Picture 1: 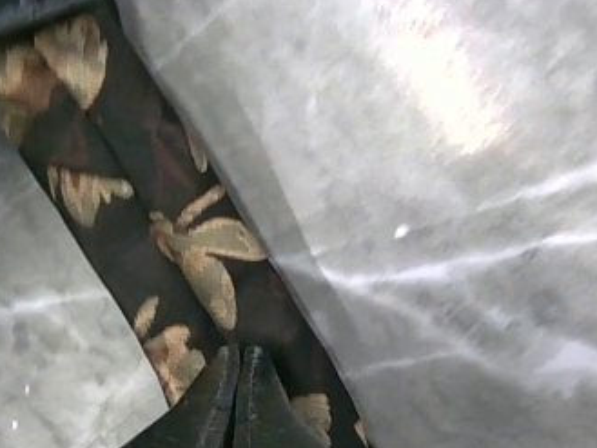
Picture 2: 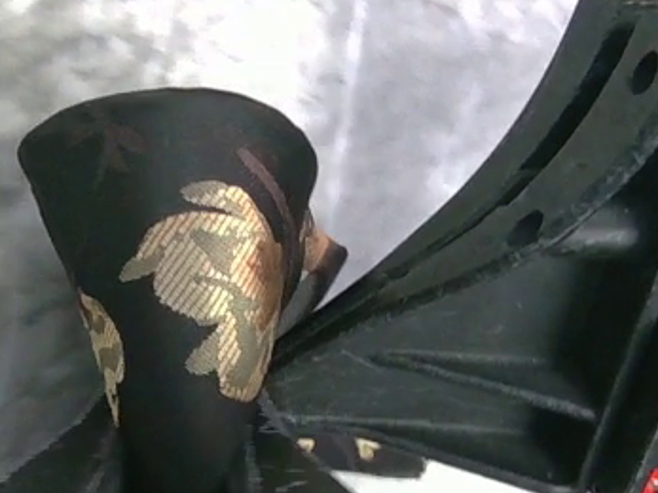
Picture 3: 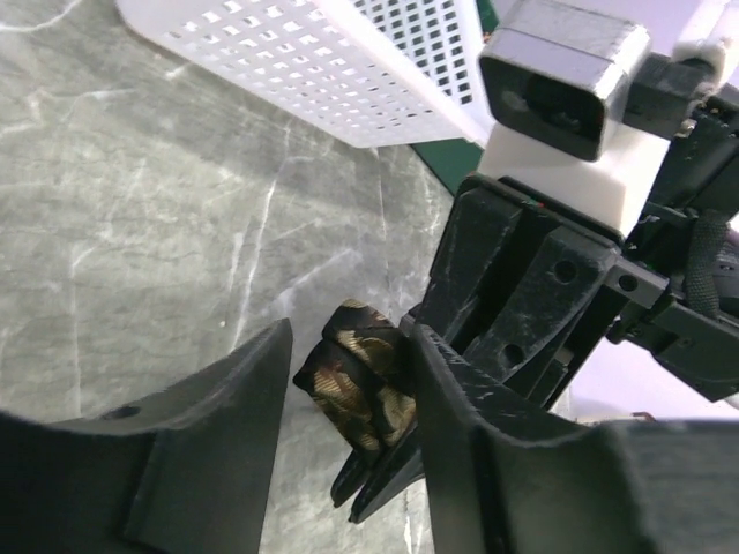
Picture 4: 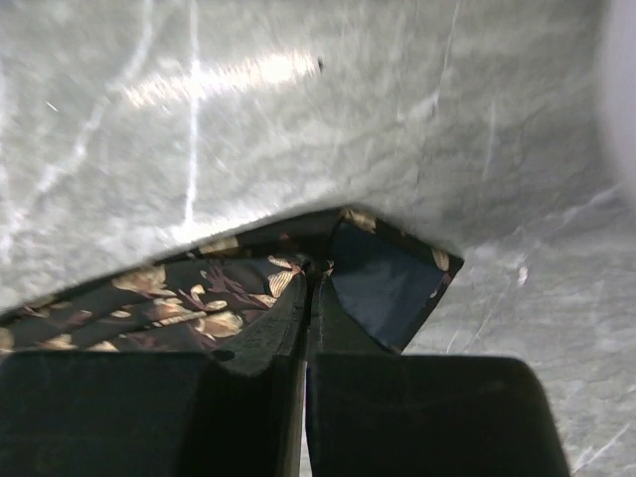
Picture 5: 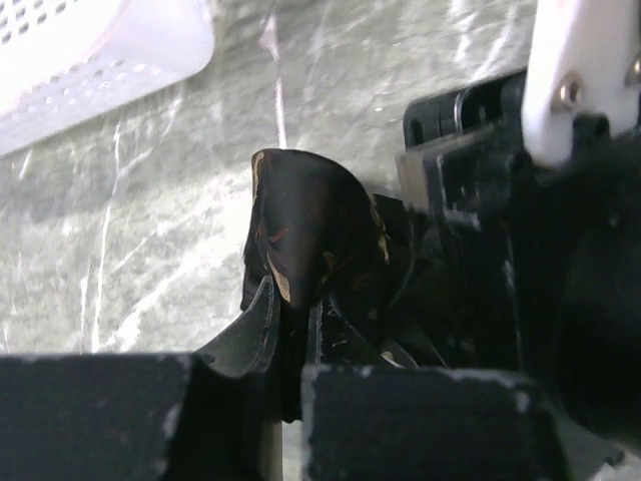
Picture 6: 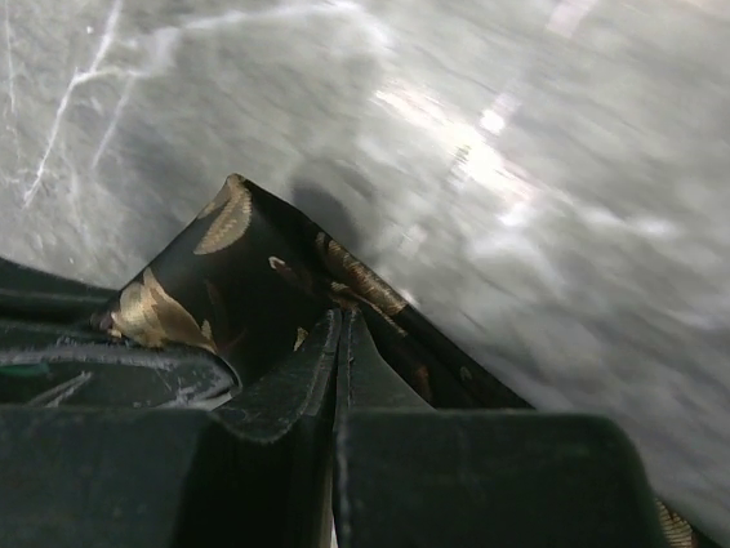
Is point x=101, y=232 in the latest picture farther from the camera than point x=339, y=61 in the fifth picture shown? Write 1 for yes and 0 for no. 1
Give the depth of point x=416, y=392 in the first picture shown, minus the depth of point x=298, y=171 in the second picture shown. 27 millimetres
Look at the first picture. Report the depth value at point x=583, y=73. Roughly 157 millimetres
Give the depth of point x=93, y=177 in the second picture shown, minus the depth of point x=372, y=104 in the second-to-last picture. -78 millimetres
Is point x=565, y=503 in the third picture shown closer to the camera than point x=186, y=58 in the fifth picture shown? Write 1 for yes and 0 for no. 1
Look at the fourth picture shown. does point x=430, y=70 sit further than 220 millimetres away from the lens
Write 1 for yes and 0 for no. 0
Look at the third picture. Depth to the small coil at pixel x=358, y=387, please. Roughly 148 millimetres
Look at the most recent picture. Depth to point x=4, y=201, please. Roughly 297 millimetres
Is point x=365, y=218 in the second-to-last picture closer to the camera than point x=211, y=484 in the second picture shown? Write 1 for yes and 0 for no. 0
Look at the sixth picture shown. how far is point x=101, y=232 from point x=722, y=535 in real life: Roughly 254 millimetres
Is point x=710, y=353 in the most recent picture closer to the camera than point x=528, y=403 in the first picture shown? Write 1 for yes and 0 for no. 1
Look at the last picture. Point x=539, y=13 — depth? Roughly 103 millimetres
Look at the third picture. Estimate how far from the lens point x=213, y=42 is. Roughly 207 millimetres
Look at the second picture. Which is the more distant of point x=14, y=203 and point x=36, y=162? Point x=14, y=203
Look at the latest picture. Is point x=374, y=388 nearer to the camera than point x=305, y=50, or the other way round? Point x=374, y=388
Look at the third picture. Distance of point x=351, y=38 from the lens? Roughly 180 millimetres
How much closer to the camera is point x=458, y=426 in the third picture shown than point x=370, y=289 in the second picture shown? 101 millimetres
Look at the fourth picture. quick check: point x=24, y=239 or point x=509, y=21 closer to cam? Point x=509, y=21
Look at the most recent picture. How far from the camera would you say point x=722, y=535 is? Roughly 117 millimetres
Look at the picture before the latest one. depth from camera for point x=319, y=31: Roughly 198 millimetres
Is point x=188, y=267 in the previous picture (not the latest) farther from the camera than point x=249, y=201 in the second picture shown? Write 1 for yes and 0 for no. 1
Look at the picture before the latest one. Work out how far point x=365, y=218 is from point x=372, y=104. Roughly 80 millimetres
